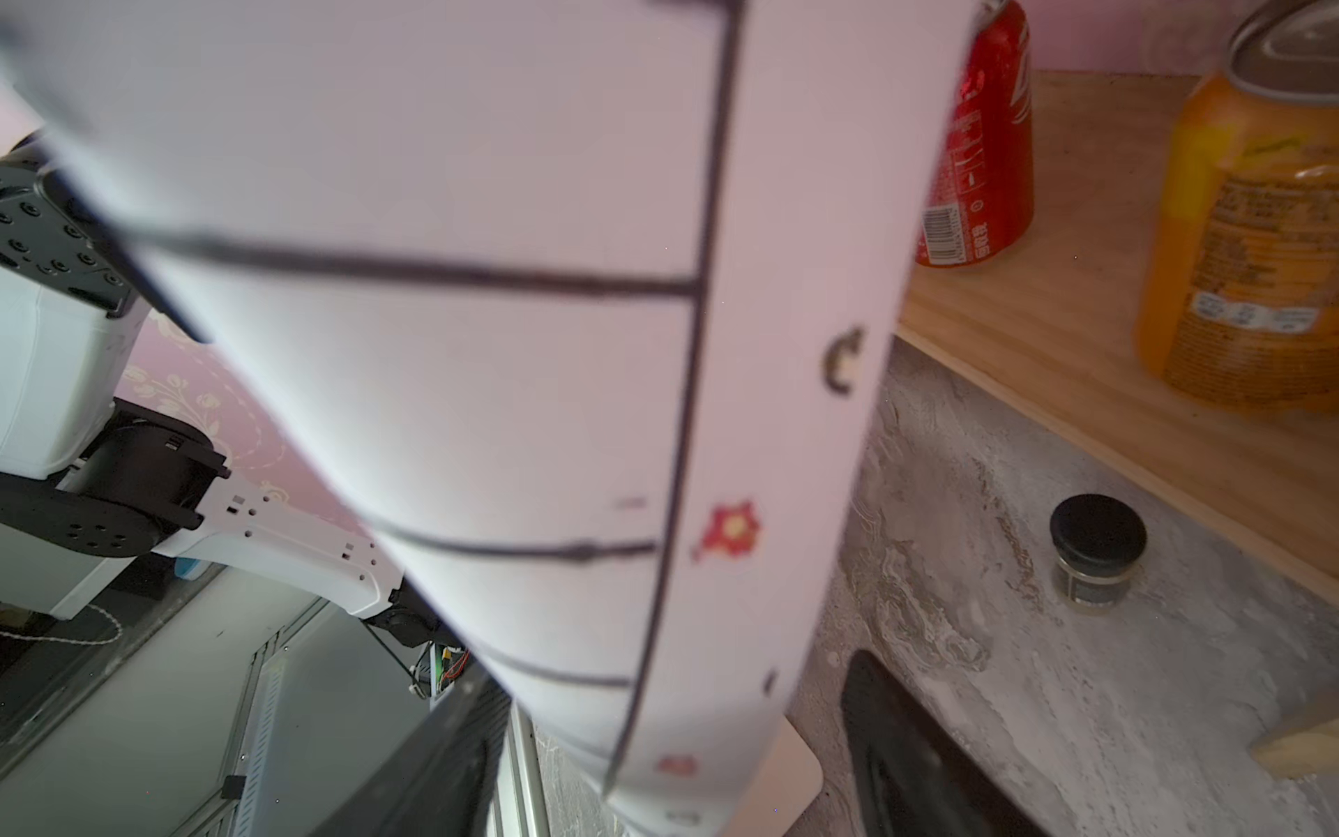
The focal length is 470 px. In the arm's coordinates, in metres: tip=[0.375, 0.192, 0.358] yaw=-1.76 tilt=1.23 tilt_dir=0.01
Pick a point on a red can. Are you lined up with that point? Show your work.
Red can: at (978, 207)
Going straight down, the gripper lands at: (912, 800)
Offset right in the picture ≈ 0.127 m
Offset up in the picture ≈ 0.204 m
Picture right, in the arm's axes = (cos(yaw), sin(yaw)) = (cos(-1.76), sin(-1.76)) = (-0.188, -0.982)
Picture up, in the arm's axes = (-sin(yaw), cos(yaw)) = (0.982, -0.188)
Move = offset right × picture right + offset up × picture up = 0.127 × (-0.188, -0.982) + 0.204 × (0.982, -0.188) = (0.176, -0.163) m
Target = tip + move = (0.375, 0.192) + (0.176, -0.163) = (0.551, 0.029) m
Length of the move = √(0.176² + (-0.163)²) = 0.240 m
Lined up (within 0.02 m)? 0.240 ≥ 0.02, so no
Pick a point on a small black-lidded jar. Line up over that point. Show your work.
Small black-lidded jar: at (1099, 533)
Going straight down, the gripper lands at: (912, 800)
Offset right in the picture ≈ 0.145 m
Offset up in the picture ≈ 0.103 m
Picture right, in the arm's axes = (cos(yaw), sin(yaw)) = (cos(-1.76), sin(-1.76)) = (-0.188, -0.982)
Picture up, in the arm's axes = (-sin(yaw), cos(yaw)) = (0.982, -0.188)
Move = offset right × picture right + offset up × picture up = 0.145 × (-0.188, -0.982) + 0.103 × (0.982, -0.188) = (0.074, -0.162) m
Target = tip + move = (0.375, 0.192) + (0.074, -0.162) = (0.449, 0.030) m
Length of the move = √(0.074² + (-0.162)²) = 0.178 m
Lined up already (within 0.02 m)? 0.178 ≥ 0.02, so no
